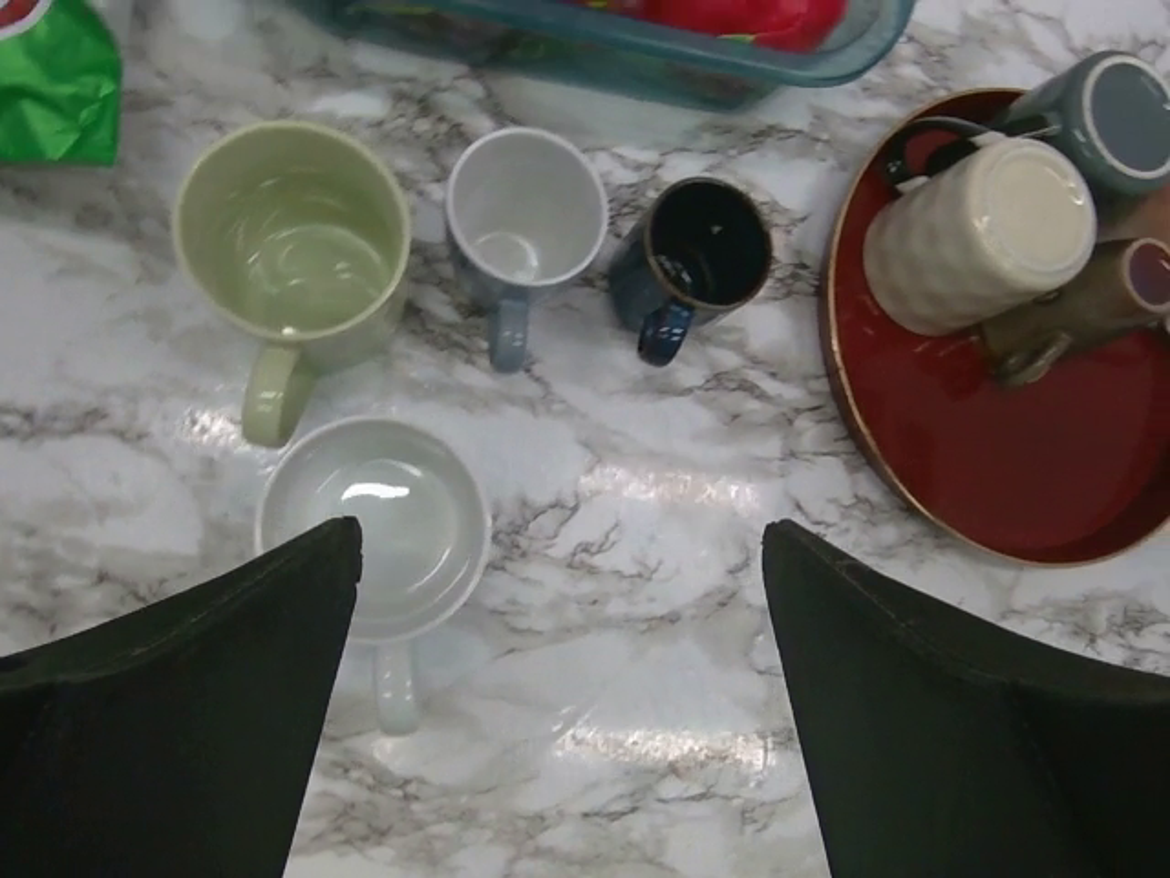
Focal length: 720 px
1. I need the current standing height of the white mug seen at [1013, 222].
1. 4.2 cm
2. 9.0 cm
2. 9.0 cm
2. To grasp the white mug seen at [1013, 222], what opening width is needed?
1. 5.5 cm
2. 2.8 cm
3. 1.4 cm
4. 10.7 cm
4. 10.7 cm
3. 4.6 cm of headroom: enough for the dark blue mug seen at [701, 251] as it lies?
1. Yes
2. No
2. No
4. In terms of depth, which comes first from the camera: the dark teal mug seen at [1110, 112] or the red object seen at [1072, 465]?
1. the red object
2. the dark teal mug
2. the dark teal mug
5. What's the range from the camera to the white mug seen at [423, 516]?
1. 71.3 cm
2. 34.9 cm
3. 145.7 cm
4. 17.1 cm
2. 34.9 cm
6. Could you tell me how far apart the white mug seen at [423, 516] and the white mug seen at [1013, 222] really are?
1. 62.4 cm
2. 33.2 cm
2. 33.2 cm
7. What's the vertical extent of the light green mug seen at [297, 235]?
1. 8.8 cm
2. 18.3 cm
1. 8.8 cm
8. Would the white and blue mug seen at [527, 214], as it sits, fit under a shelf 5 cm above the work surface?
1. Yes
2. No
2. No
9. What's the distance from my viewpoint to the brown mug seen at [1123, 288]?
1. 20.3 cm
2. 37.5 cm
2. 37.5 cm
